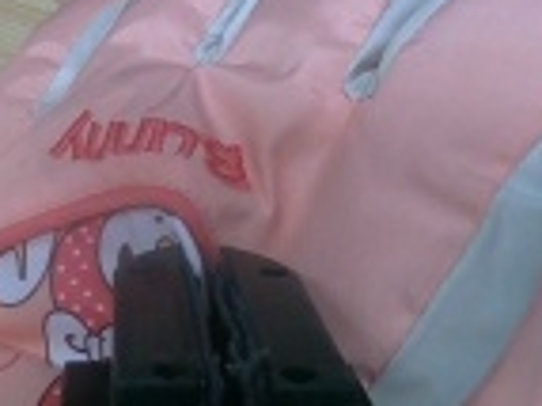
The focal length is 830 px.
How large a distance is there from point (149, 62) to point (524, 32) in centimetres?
5.2

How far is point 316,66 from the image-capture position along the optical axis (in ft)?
0.40

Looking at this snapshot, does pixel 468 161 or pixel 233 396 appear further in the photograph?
pixel 468 161

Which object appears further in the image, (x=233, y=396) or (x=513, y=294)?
(x=513, y=294)

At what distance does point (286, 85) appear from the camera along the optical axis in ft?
0.40

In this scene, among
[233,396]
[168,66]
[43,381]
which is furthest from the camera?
[168,66]

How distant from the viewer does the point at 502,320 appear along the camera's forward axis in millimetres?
111

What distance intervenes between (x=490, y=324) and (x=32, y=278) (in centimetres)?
6.0

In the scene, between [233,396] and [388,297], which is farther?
[388,297]

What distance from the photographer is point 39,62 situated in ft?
0.44

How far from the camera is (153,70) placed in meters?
0.13

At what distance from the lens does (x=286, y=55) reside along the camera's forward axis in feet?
0.40

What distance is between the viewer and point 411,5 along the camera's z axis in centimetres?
12.2

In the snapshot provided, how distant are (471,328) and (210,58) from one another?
5.3cm

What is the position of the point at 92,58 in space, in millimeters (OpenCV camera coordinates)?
(-28, -23, 128)

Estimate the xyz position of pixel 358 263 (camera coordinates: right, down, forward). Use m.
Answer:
(0.011, 0.008, 0.111)

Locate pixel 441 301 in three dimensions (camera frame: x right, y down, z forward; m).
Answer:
(0.020, 0.012, 0.106)

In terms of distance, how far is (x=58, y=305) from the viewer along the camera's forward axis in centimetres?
10.7

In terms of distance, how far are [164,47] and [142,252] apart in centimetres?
3.8

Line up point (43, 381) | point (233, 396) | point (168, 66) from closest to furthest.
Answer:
point (233, 396)
point (43, 381)
point (168, 66)

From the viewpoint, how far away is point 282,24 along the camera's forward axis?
0.12 meters

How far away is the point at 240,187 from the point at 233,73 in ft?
0.06
